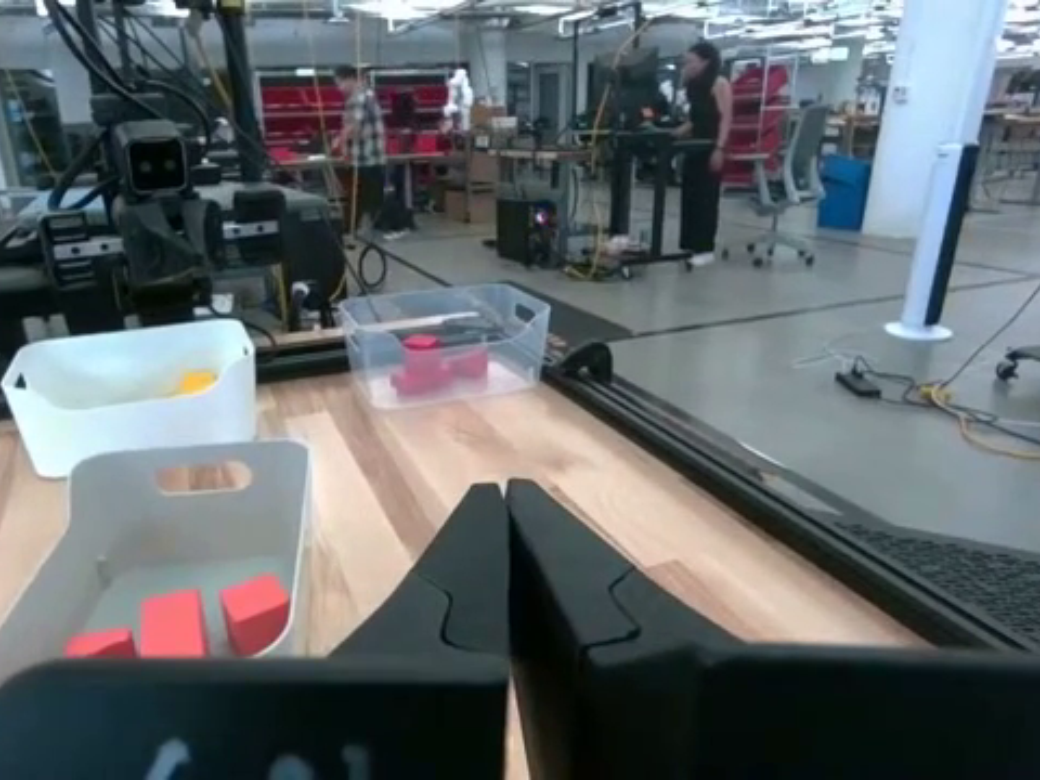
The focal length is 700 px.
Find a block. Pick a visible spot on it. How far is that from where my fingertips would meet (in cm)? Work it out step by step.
Where the fingertips would meet: at (495, 513), depth ≈ 10.9 cm
Block: at (174, 638), depth ≈ 33.1 cm
Forward = object depth - fingertip depth = 33.1 - 10.9 = 22.2 cm
Right of the fingertips ≈ -13.1 cm
Down from the fingertips ≈ 9.7 cm
Distance = sqrt(forward^2 + right^2 + down^2) = sqrt(22.2^2 + (-13.1)^2 + 9.7^2) = 27.5 cm
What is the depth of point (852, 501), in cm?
207.1
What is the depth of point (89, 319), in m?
1.048
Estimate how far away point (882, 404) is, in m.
2.709
